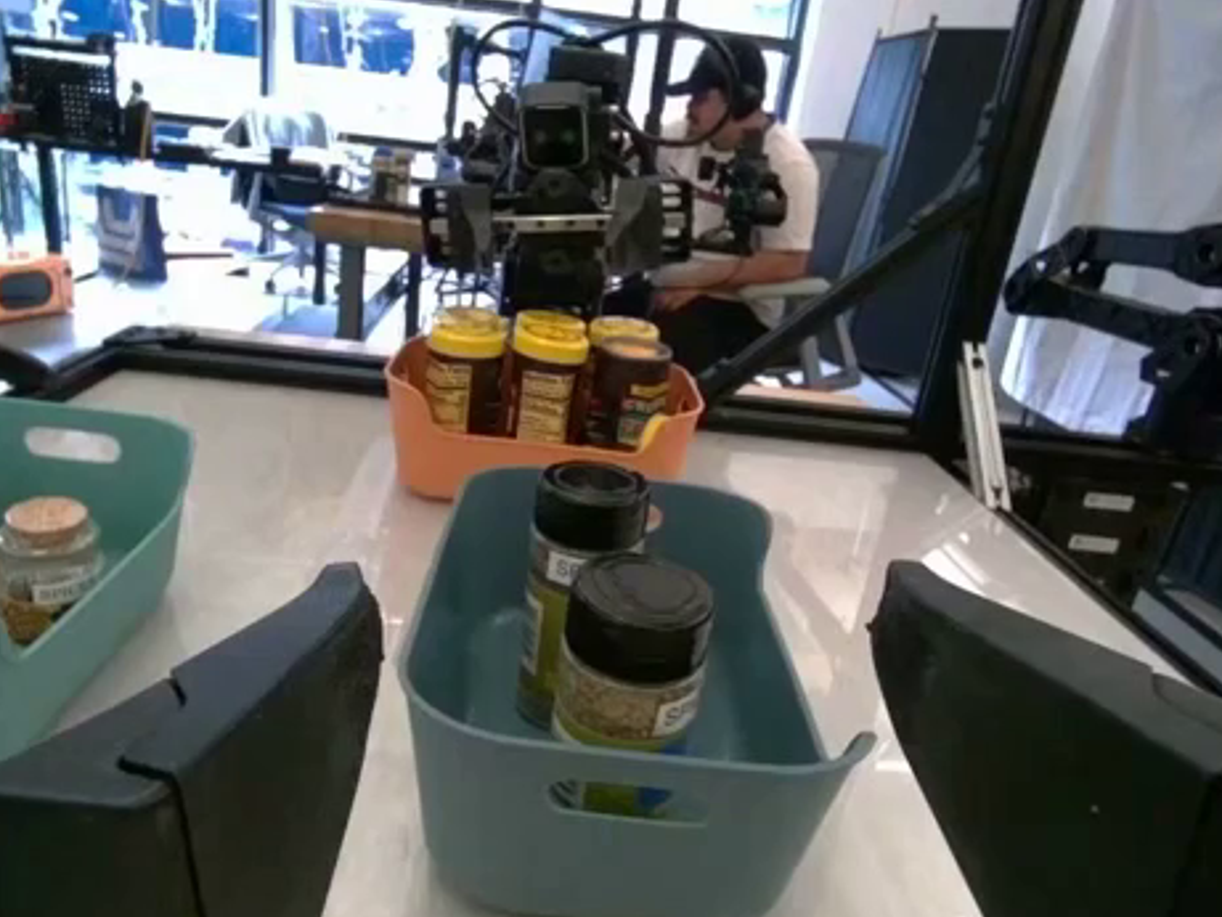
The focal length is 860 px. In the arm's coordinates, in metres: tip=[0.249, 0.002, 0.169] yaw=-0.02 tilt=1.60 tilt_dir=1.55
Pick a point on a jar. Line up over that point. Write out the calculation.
Jar: at (595, 494)
Going straight down, the gripper lands: below the picture
Error right in the picture ~ 0.017 m
Error up in the picture ~ 0.220 m
Picture right, in the arm's axes = (cos(yaw), sin(yaw)) = (cos(-0.02), sin(-0.02)) = (1.000, -0.020)
Picture up, in the arm's axes = (-sin(yaw), cos(yaw)) = (0.020, 1.000)
Move = error right * picture right + error up * picture up = 0.017 * (1.000, -0.020) + 0.220 * (0.020, 1.000) = (0.021, 0.220) m
Target = tip + move = (0.249, 0.002) + (0.021, 0.220) = (0.270, 0.222) m
Distance to move = sqrt(0.021**2 + 0.220**2) = 0.221 m
Lined up before moving (within 0.02 m)? 0.221 >= 0.02, so no
